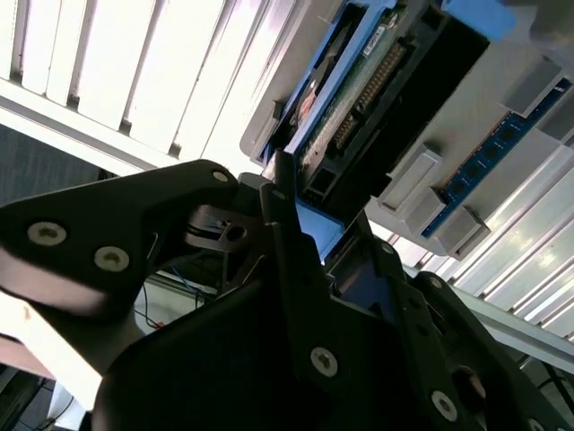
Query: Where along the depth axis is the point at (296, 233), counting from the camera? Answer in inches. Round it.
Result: approx. 4 inches
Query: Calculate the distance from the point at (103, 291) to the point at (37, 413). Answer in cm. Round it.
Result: approx. 211 centimetres
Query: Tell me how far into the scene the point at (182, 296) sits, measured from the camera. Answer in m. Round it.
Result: approx. 1.26 metres
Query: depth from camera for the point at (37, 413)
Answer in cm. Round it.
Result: approx. 161 centimetres
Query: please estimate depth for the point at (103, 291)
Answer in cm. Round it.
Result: approx. 6 centimetres
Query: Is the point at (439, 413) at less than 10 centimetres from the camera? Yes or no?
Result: yes
